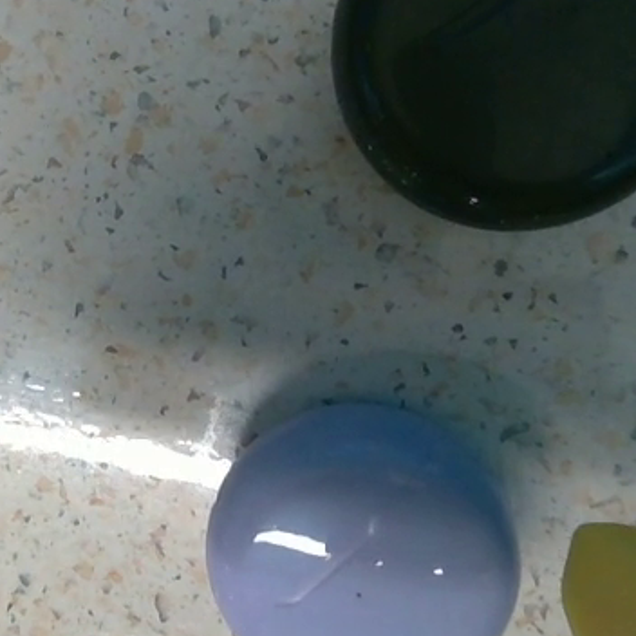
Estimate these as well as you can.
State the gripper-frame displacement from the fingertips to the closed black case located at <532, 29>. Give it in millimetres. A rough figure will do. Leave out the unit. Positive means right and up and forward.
35, 63, 25

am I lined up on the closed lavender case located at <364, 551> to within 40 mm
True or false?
True

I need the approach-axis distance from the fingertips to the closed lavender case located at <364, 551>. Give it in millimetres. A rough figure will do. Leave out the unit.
10

